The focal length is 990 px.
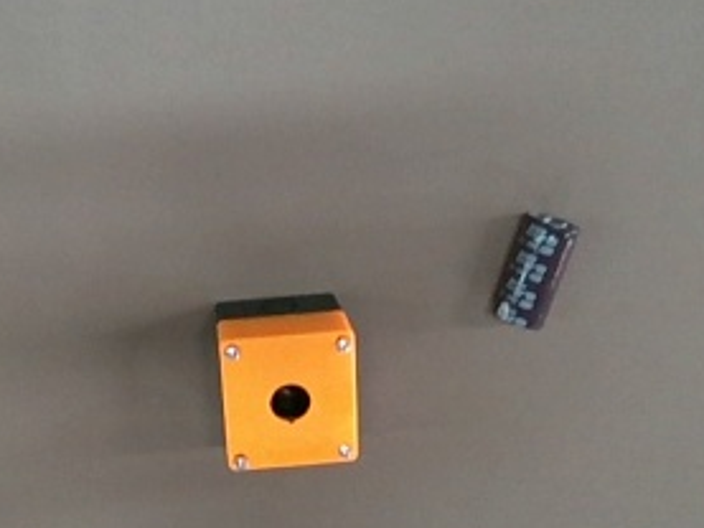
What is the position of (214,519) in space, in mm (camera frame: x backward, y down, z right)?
(-613, 163, -87)

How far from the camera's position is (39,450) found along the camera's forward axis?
0.579m

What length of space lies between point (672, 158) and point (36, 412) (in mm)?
397

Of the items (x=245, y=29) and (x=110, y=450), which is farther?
(x=110, y=450)

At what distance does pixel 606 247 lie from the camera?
60.0 centimetres

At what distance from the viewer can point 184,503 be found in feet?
1.990

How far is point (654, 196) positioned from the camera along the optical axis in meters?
0.595

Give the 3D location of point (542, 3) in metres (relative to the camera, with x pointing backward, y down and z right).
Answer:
(-0.550, -0.138, 0.099)

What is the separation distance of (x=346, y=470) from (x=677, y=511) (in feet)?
0.725

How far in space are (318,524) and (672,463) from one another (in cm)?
22.8

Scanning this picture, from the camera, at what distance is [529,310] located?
57.6cm

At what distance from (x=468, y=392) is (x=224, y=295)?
163 mm

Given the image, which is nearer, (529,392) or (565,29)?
(565,29)

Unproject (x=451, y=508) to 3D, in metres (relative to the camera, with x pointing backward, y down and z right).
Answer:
(-0.639, 0.158, 0.062)

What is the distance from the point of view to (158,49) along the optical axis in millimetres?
522

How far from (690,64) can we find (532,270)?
14.0 centimetres

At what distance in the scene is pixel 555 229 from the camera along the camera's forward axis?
0.565 m

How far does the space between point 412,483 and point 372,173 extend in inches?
7.97

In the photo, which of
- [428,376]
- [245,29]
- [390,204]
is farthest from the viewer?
[428,376]

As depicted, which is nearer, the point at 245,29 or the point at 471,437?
the point at 245,29

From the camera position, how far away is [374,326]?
591mm

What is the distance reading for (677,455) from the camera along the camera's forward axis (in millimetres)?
653

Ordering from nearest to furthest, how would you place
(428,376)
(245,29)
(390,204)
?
(245,29) → (390,204) → (428,376)
